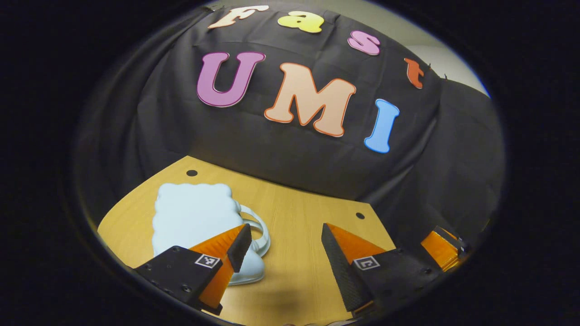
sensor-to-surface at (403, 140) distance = 57.0 centimeters
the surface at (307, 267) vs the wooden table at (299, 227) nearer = the surface at (307, 267)
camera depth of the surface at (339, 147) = 59.9 centimeters
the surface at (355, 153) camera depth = 61.0 centimeters
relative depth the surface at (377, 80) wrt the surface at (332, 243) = 34.9 centimeters
